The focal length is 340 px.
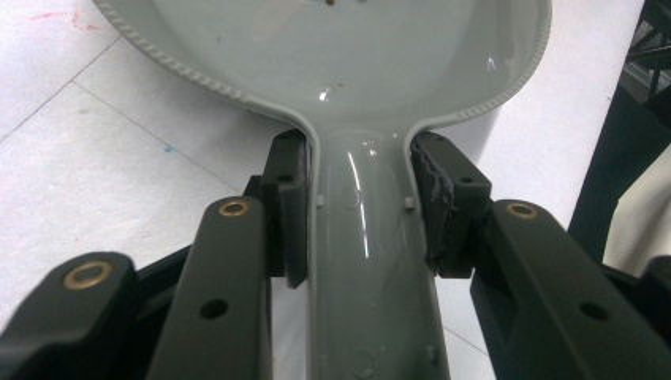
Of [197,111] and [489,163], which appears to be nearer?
[197,111]

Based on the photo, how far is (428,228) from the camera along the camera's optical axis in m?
0.088

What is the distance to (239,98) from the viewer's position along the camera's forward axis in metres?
0.093

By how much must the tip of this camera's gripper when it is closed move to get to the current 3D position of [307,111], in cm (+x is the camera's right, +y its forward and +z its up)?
(-1.5, 1.3, 2.3)

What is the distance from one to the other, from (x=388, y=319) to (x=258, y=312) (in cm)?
3.8

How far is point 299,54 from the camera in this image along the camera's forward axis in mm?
131

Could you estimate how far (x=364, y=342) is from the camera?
0.076m

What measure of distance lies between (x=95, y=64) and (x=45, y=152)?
0.122 ft

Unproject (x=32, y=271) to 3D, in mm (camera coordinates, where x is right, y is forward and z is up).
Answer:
(-94, 105, -25)

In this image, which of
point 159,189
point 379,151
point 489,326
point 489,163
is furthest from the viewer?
point 489,163

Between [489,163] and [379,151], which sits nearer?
[379,151]

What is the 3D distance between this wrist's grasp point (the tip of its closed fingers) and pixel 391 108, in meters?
0.036

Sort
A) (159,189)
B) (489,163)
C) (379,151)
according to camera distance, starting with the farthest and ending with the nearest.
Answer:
(489,163) → (159,189) → (379,151)

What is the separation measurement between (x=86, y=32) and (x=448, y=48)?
0.144 meters

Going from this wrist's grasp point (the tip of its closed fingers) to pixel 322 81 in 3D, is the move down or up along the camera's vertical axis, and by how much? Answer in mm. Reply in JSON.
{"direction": "up", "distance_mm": 36}

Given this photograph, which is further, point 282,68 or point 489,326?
point 282,68

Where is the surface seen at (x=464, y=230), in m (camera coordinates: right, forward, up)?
(0.030, 0.080, -0.009)

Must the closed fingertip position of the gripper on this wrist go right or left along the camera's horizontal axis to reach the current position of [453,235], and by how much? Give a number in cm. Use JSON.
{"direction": "right", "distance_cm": 2.3}

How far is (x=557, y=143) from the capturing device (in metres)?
0.165

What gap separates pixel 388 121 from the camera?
0.113 metres

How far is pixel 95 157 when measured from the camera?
11.9cm

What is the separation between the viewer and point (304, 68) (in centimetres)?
12.9

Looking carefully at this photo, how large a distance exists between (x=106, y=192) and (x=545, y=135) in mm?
188

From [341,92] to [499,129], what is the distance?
0.081 metres

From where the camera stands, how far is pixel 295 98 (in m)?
0.124

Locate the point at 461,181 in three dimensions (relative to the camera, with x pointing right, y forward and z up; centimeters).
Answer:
(2.9, 7.8, 0.2)

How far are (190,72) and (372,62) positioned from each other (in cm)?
7.2
